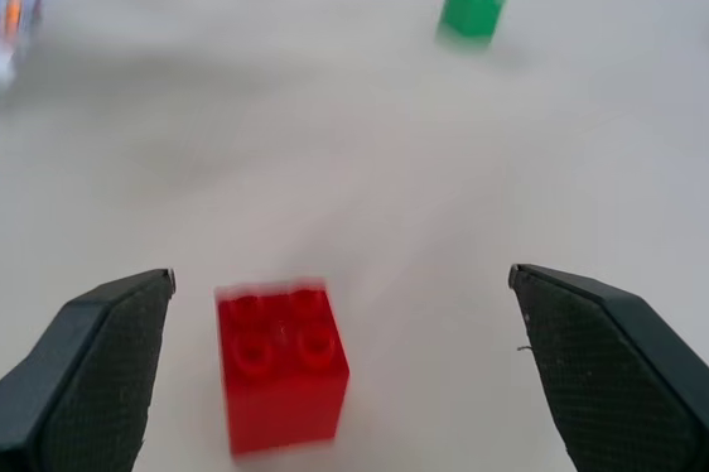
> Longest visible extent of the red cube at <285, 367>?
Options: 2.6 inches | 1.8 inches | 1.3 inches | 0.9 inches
1.8 inches
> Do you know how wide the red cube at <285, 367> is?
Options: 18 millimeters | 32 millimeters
32 millimeters
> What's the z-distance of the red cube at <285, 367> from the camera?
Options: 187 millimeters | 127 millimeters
127 millimeters
